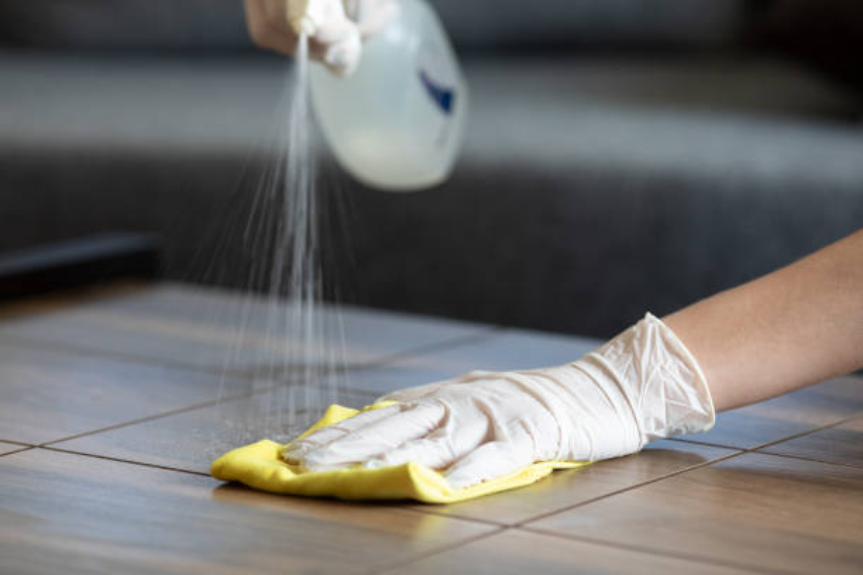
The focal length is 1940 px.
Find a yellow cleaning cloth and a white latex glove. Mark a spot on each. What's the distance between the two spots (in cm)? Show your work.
Yellow cleaning cloth: at (360, 479), depth ≈ 95.1 cm
White latex glove: at (528, 412), depth ≈ 101.0 cm
Gap in the image plane ≈ 9.0 cm
Depth gap = 101.0 - 95.1 = 5.9 cm
Straight-line distance = sqrt(gap in the image plane^2 + depth gap^2) = sqrt(9.0^2 + 5.9^2) = 10.8 cm
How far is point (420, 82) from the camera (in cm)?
144.6
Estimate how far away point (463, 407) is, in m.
1.013
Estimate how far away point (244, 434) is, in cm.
110.0
